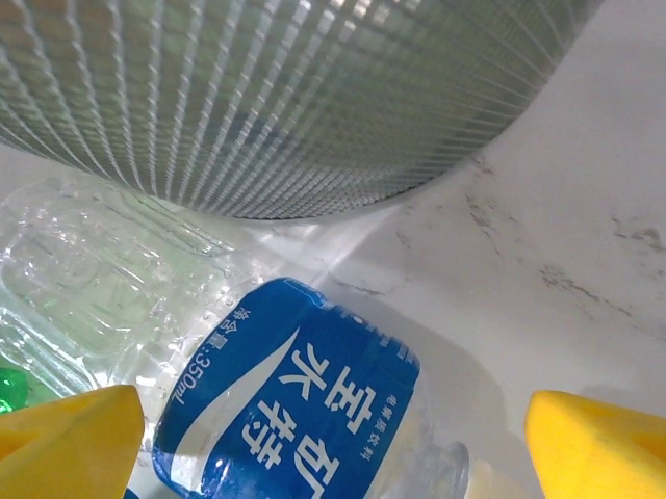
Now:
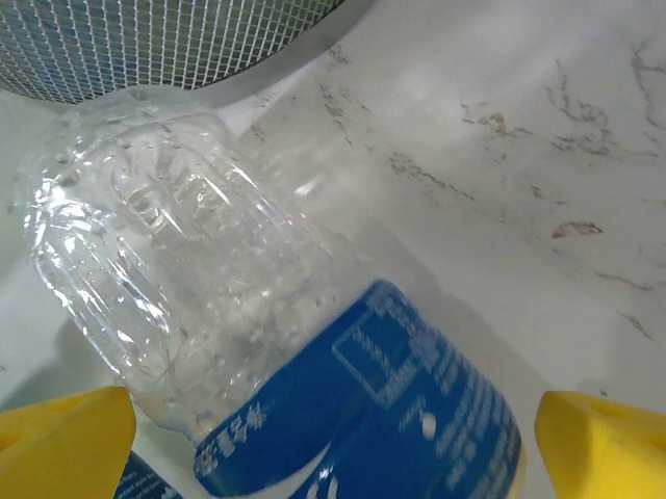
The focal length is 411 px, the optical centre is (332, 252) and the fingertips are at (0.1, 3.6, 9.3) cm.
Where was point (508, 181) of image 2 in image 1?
[664, 297]
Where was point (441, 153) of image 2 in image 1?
[595, 267]
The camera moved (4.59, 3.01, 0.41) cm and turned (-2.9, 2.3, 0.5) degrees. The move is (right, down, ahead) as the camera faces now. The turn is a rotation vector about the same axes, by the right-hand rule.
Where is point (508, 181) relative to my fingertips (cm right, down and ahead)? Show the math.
Same point in image 1: (664, 297)
Lens distortion: small
With the camera's turn undone = (664, 297) rotated by (2.9, -2.3, -0.5) degrees = (637, 272)
Parallax in x = 637 − 508 = 129 px
Pixels from centre = 637 − 332 = 305 px
Depth = (focal length × move right − pixels from centre × move ahead) ÷ parallax = (411 × 4.59 − 305 × 0.41) ÷ 129 = (1886.49 − 125.05) ÷ 129 = 1761.44 ÷ 129 = 13.7 cm
Right of the camera = (x − centre x) × depth ÷ focal length = (508 − 332) × 13.7 ÷ 411 = 5.9 cm
Down from the camera = (y − centre y) × depth ÷ focal length = (181 − 252) × 13.7 ÷ 411 = -2.4 cm
Offset = (right, down, depth) − fingertips = (5.9, -2.4, 13.7) − (0.1, 3.6, 9.3) = (5.8, -6.0, 4.4) cm
Is that point where the fingertips would close? no
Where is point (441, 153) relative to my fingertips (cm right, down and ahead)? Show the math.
Same point in image 1: (595, 267)
Lens distortion: small
With the camera's turn undone = (595, 267) rotated by (2.9, -2.3, -0.5) degrees = (572, 244)
Parallax in x = 572 − 441 = 131 px
Pixels from centre = 572 − 332 = 240 px
Depth = (focal length × move right − pixels from centre × move ahead) ÷ parallax = (411 × 4.59 − 240 × 0.41) ÷ 131 = (1886.49 − 98.4) ÷ 131 = 1788.09 ÷ 131 = 13.6 cm
Right of the camera = (x − centre x) × depth ÷ focal length = (441 − 332) × 13.6 ÷ 411 = 3.6 cm
Down from the camera = (y − centre y) × depth ÷ focal length = (153 − 252) × 13.6 ÷ 411 = -3.3 cm
Offset = (right, down, depth) − fingertips = (3.6, -3.3, 13.6) − (0.1, 3.6, 9.3) = (3.5, -6.9, 4.3) cm
Is that point where the fingertips would close? no
